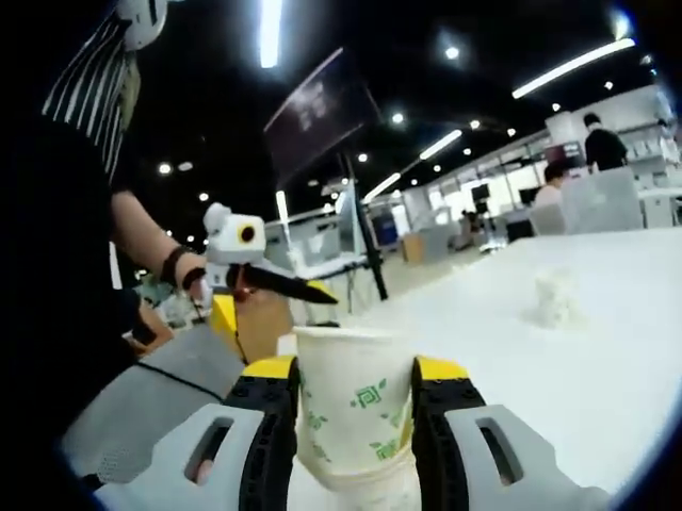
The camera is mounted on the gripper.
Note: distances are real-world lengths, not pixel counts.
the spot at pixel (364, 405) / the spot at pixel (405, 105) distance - 377.2 cm
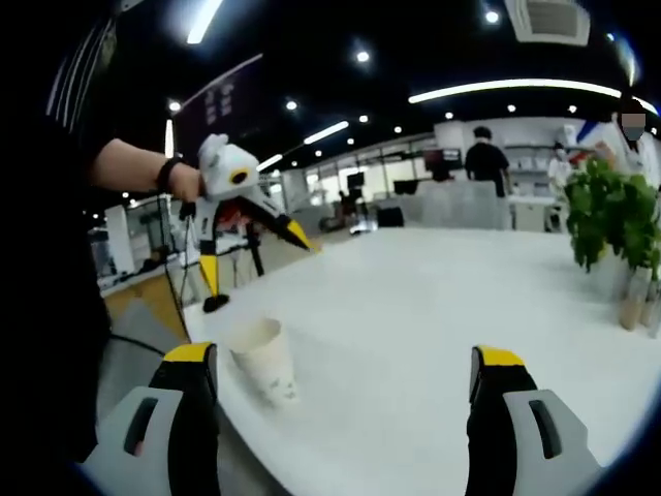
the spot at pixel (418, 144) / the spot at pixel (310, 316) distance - 581.1 cm
